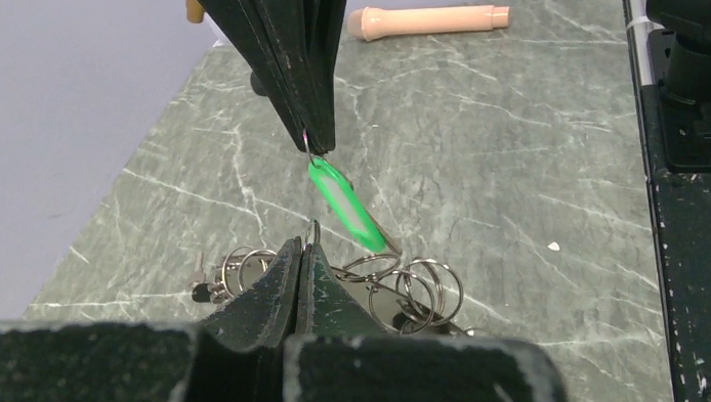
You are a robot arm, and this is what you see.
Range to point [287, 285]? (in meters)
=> 0.101 meters
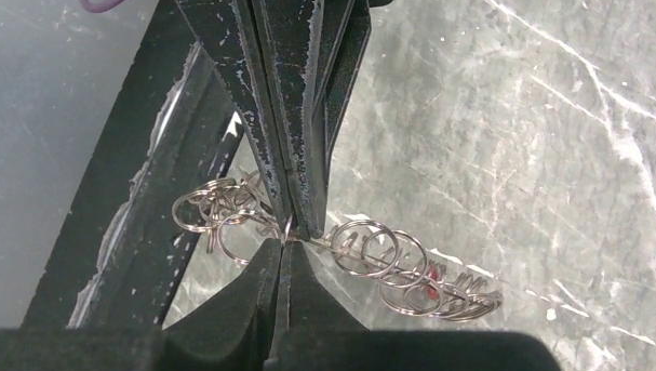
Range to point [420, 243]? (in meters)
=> 0.340 meters
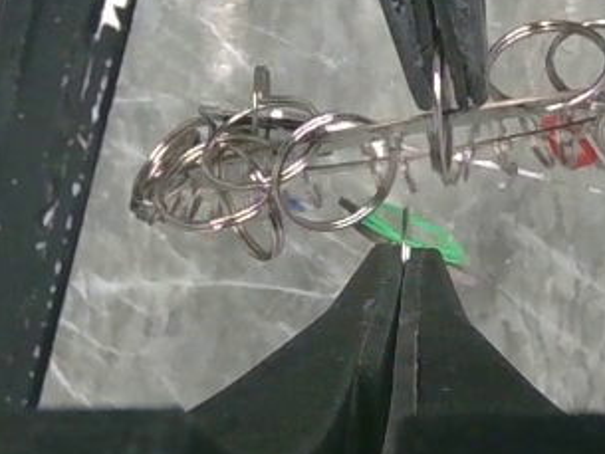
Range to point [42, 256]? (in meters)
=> 0.441 meters
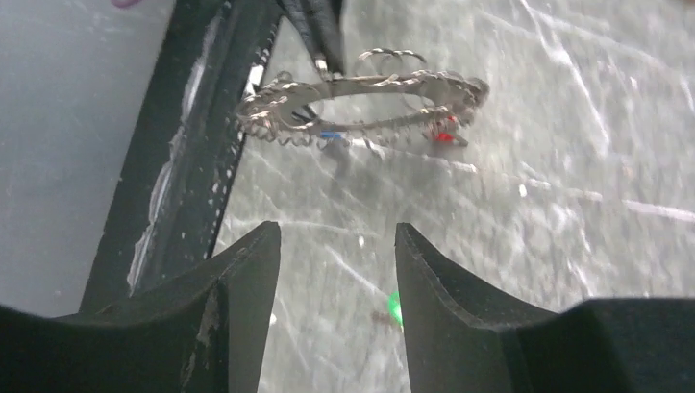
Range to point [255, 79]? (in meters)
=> 0.406 meters
